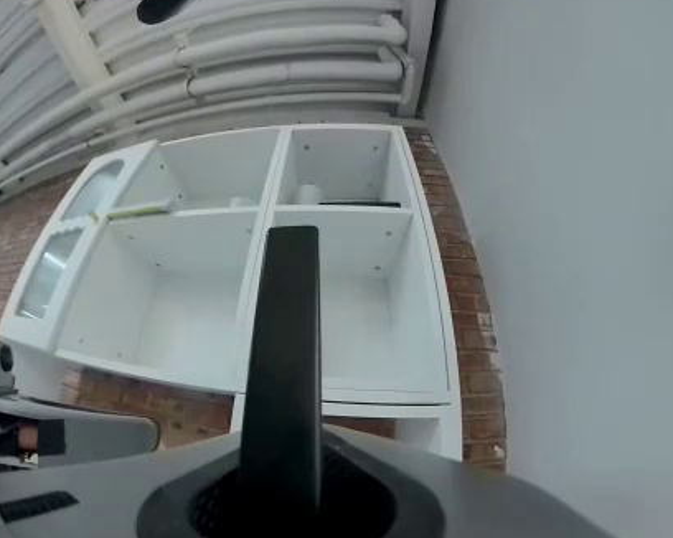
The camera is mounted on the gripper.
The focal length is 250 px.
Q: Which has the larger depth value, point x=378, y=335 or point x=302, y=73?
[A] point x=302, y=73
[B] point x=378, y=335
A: [A]
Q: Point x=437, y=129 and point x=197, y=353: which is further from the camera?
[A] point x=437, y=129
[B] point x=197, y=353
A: [A]
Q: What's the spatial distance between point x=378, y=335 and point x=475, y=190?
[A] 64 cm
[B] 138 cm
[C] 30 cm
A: [A]
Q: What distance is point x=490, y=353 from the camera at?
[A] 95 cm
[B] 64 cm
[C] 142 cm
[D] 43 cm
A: [B]
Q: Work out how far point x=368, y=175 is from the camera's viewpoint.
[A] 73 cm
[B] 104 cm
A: [A]
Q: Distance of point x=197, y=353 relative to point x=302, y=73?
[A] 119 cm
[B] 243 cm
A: [A]
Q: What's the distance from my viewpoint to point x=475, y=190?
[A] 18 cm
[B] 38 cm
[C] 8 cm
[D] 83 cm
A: [D]
